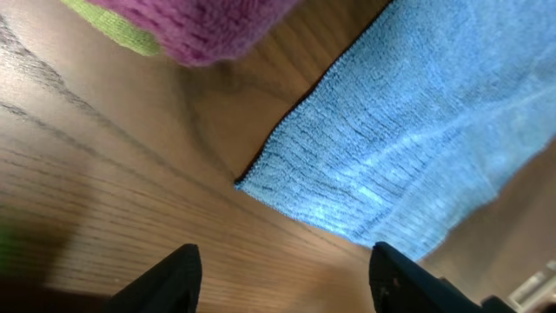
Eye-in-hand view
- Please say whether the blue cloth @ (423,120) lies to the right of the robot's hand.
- Yes
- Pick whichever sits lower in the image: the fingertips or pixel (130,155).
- The fingertips
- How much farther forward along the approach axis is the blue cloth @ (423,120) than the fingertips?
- 5in
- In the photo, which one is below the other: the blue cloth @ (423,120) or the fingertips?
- The fingertips
